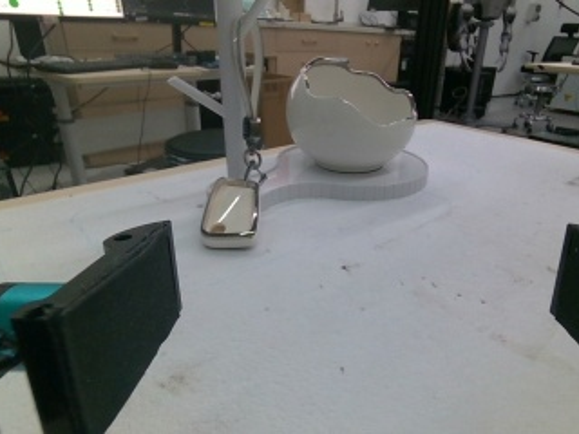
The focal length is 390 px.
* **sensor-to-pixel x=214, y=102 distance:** 31.6 cm
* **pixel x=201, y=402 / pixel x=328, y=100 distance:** 26.9 cm
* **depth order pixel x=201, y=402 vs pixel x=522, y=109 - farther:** Pixel x=522, y=109
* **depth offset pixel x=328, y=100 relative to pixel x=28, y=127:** -177.7 cm
